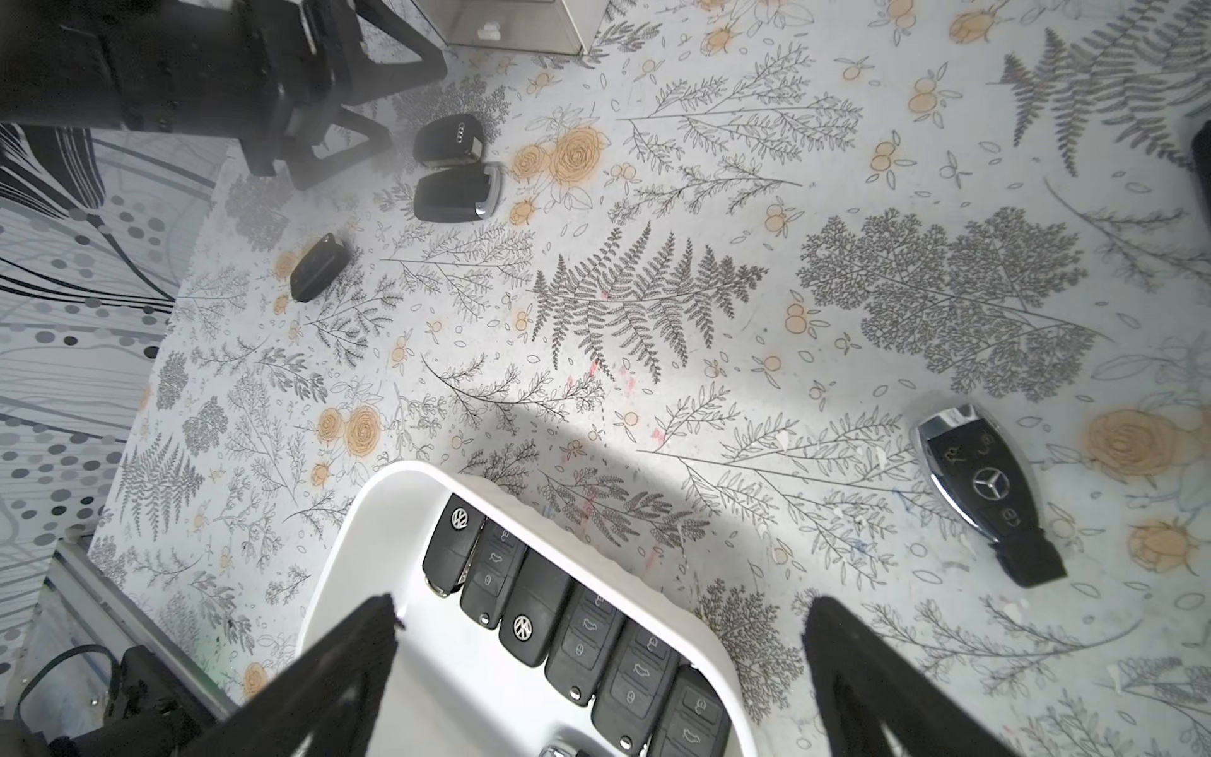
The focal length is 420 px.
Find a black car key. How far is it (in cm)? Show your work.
Location: (590, 624)
Opposite edges: (555, 634), (609, 657)
Size in pixels = √((609 − 555)² + (657 − 634)²) = 59 px
Physical size ≈ 3.2 cm
Depth = focal length × physical size ÷ size in pixels = 420 × 3.2 ÷ 59 = 22.8 cm
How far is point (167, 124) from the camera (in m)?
0.218
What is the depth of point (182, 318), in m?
0.483
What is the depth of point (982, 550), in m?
0.195
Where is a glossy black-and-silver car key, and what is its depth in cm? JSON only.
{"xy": [977, 477], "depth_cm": 18.8}
